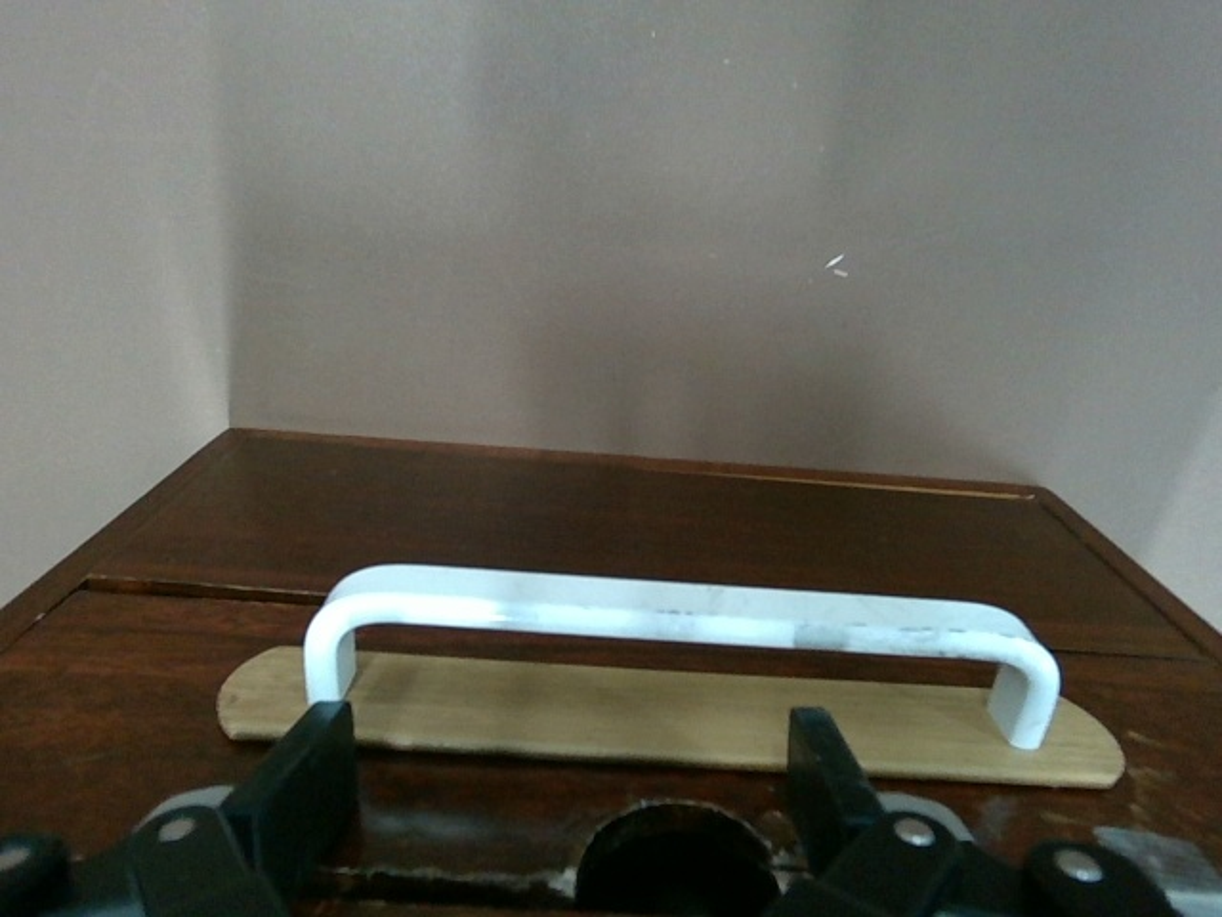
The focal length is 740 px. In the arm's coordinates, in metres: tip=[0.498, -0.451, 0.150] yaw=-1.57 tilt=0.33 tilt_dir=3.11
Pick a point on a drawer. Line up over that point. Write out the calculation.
Drawer: at (669, 709)
Spot straight below the gripper: (570, 746)
Error right in the image ≈ 0.023 m
Error up in the image ≈ 0.004 m
Image right, in the arm's axes = (cos(yaw), sin(yaw)) = (cos(-1.57), sin(-1.57)) = (0.001, -1.000)
Image up, in the arm's axes = (-sin(yaw), cos(yaw)) = (1.000, 0.001)
Move = error right * image right + error up * image up = 0.023 * (0.001, -1.000) + 0.004 * (1.000, 0.001) = (0.004, -0.023) m
New position = tip + move = (0.498, -0.451) + (0.004, -0.023) = (0.502, -0.474) m
Distance to move = sqrt(0.004^2 + (-0.023)^2) = 0.023 m
Lined up already (within 0.02 m)? 0.023 >= 0.02, so no
